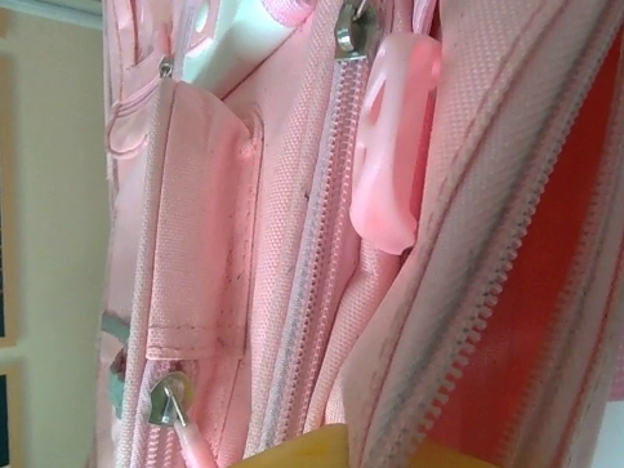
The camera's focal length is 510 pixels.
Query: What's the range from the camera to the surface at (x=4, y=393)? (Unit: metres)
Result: 0.580 metres.
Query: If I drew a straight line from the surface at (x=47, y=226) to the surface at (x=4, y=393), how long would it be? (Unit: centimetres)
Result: 19.4 centimetres.
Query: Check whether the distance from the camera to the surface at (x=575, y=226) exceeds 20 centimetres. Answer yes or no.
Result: No.
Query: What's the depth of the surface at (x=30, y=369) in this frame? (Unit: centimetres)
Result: 59.3 centimetres.
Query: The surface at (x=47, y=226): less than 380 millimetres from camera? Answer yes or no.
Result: No.
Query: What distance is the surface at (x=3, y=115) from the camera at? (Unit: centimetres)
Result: 60.1 centimetres.
